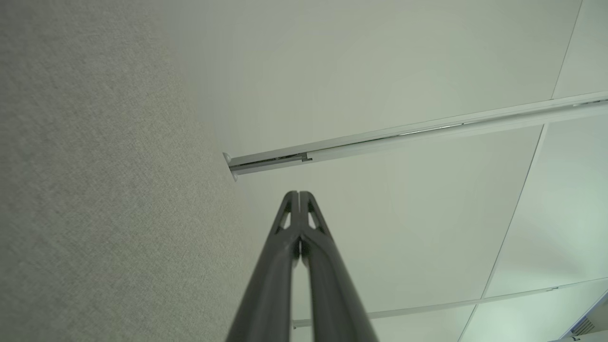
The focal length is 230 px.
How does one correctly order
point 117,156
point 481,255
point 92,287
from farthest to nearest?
point 481,255 > point 117,156 > point 92,287

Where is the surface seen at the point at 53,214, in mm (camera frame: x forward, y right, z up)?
(127, -147, -20)

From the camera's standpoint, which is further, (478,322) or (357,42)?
(478,322)

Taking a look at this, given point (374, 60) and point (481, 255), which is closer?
point (374, 60)

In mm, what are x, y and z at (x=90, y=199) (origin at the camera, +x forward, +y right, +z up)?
(151, -146, -13)

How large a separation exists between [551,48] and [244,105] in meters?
0.90

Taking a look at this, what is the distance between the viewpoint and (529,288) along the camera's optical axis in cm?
117.6

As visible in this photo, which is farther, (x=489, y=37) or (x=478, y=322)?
(x=478, y=322)

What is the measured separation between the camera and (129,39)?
0.22m

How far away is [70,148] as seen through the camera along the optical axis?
143 mm

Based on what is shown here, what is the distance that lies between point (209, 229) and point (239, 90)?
0.48 m

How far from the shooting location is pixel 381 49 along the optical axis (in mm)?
614

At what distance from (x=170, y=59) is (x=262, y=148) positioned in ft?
1.52

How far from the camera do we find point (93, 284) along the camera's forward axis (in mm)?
141

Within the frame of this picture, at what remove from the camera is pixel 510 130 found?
743mm

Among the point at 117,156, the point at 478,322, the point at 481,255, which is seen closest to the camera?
the point at 117,156

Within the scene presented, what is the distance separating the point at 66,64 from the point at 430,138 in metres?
0.83

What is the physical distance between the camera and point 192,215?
0.26 meters

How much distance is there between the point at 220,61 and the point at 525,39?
2.755 feet

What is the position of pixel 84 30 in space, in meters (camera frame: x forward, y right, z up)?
(0.168, -0.173, 0.117)

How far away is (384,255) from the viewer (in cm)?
103.3

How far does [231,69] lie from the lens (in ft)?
2.04

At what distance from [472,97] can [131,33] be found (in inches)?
32.83
